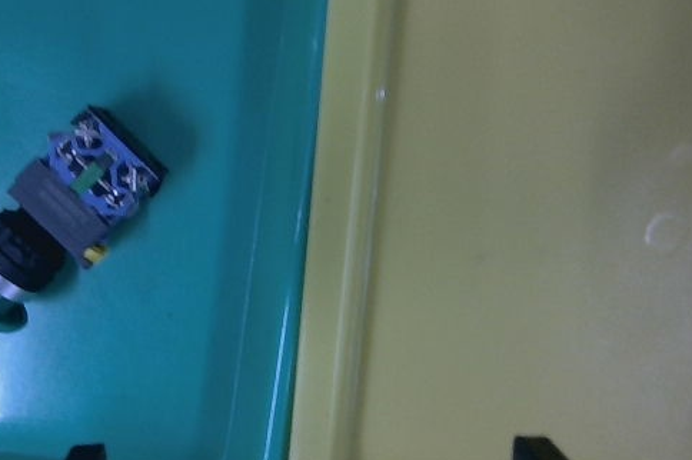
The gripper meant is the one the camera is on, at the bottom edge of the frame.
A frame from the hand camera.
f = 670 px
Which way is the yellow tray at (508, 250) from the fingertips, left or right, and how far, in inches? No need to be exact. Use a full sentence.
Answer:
Measured left/right from the fingertips, the yellow tray at (508, 250) sits 3 inches right.
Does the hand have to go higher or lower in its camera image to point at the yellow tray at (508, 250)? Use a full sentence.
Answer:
To aim directly at the yellow tray at (508, 250), the end effector must shift, in its own camera frame, up.
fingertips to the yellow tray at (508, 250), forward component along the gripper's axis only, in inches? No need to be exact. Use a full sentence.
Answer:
Along the tool axis, the yellow tray at (508, 250) sits beyond the tool tip by 4 inches.
